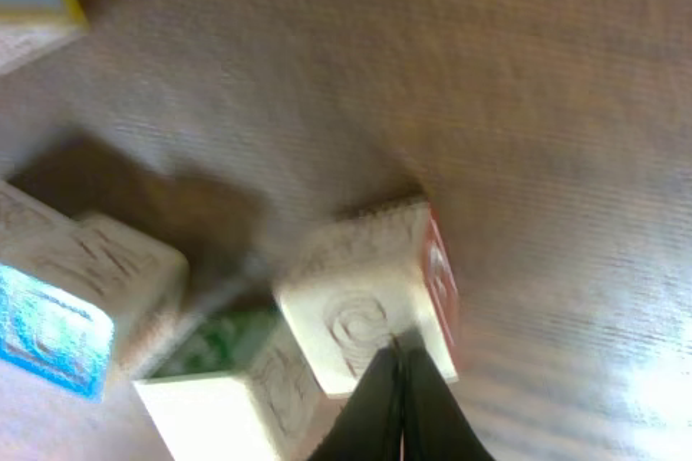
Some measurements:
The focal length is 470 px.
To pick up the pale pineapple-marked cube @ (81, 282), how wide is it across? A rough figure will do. ~3 cm.
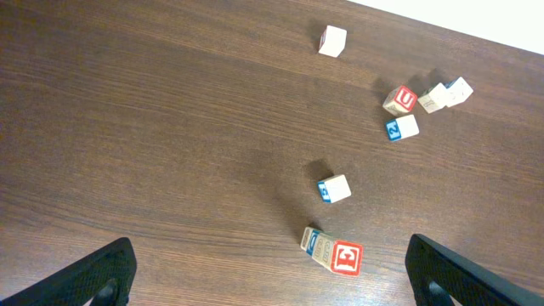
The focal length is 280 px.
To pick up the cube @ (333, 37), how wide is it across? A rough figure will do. ~4 cm.
